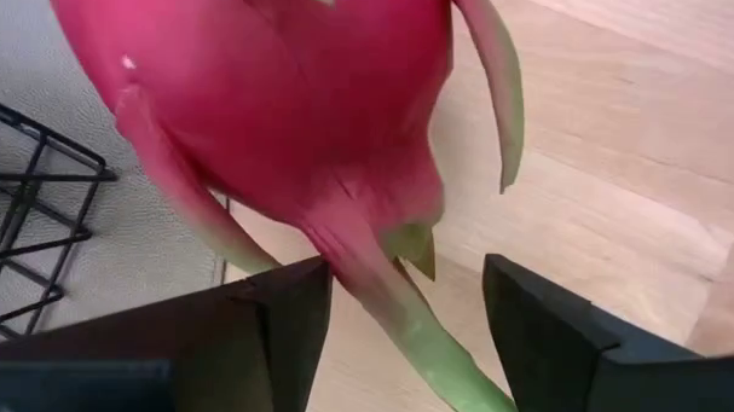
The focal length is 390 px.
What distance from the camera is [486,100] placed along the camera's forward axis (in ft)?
0.461

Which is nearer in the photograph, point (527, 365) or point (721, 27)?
point (527, 365)

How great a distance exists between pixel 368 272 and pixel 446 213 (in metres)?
0.053

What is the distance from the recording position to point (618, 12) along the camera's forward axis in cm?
13.7

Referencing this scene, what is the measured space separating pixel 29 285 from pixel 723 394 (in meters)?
0.209

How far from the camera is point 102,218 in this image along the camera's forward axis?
6.07 inches

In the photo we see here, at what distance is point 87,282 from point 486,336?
6.06 inches

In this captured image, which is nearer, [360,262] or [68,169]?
[360,262]

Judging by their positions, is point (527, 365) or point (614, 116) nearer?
point (527, 365)

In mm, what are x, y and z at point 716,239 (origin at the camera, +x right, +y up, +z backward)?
(116, -11, -129)

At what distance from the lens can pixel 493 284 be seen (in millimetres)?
94

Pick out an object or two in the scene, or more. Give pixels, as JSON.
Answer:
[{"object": "pink dragon fruit", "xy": [284, 100]}]

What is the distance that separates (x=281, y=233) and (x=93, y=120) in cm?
9.0

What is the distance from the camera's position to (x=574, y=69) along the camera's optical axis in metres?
0.138

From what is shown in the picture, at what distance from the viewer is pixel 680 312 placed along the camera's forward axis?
5.07 inches

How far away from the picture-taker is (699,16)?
13.4 cm

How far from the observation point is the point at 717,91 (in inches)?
5.19

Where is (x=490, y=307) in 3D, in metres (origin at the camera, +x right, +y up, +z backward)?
(0.030, -0.025, -0.096)
